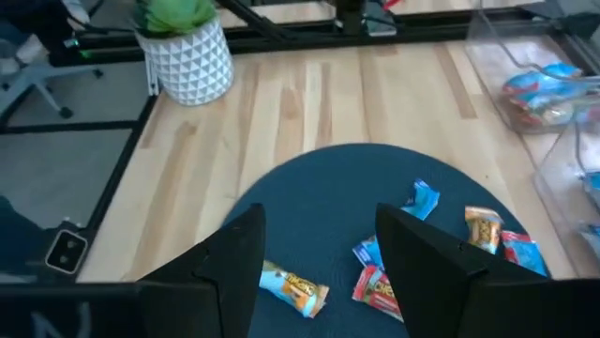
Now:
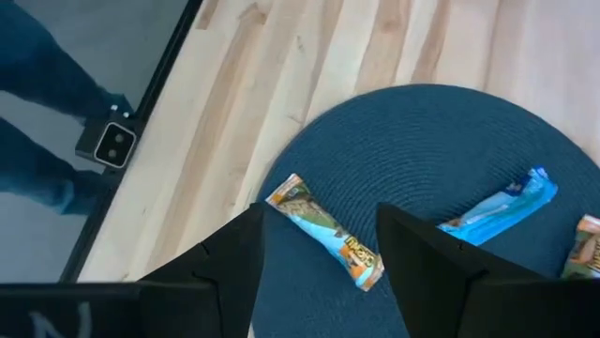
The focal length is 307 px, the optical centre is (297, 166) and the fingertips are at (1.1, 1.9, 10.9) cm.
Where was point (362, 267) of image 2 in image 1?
[305, 297]
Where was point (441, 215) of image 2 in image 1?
[361, 236]
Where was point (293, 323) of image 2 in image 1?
out of view
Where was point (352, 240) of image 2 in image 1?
[290, 276]
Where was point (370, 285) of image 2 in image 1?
[316, 312]
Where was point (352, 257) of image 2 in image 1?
[294, 290]
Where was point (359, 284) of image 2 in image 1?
[307, 314]
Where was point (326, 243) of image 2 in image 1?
[268, 285]
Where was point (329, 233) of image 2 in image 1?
[270, 275]
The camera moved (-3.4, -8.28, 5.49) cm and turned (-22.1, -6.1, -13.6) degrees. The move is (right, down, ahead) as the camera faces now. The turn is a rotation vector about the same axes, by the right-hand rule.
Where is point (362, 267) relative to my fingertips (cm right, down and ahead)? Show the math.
Match in image 1: (305, 297)
Lens distortion: small
Corrected for the turn = (305, 297) rotated by (22.1, 6.1, 13.6) degrees = (321, 175)
Parallax in y = 175 - 267 = -92 px
Pixels from centre = 175 - 166 = 9 px
Depth = (focal length * move down - pixels from centre * move ahead) / parallax = (307 * (-8.28) - 9 * 5.49) / (-92) = (-2541.96 - 49.41) / (-92) = -2591.37 / (-92) = 28.2 cm
Right of the camera = (x - centre x) * depth / focal length = (362 - 297) * 28.2 / 307 = 6.0 cm
Down from the camera = (y - centre y) * depth / focal length = (267 - 166) * 28.2 / 307 = 9.3 cm
From the fingertips = (right, down, depth) - fingertips = (6.0, 9.3, 28.2) - (1.1, 1.9, 10.9) = (4.9, 7.4, 17.3) cm
Would closing now pinch that exact spot? no
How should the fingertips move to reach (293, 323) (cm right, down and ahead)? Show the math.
Match in image 1: out of view, so can't triangulate
Estimated depth ~ 29.2 cm
Right of the camera ~ -0.4 cm
Down from the camera ~ 15.1 cm
From the fingertips = (right, down, depth) - fingertips = (-0.4, 15.1, 29.2) - (1.1, 1.9, 10.9) = (-1.5, 13.2, 18.3) cm
Would closing now pinch that exact spot? no
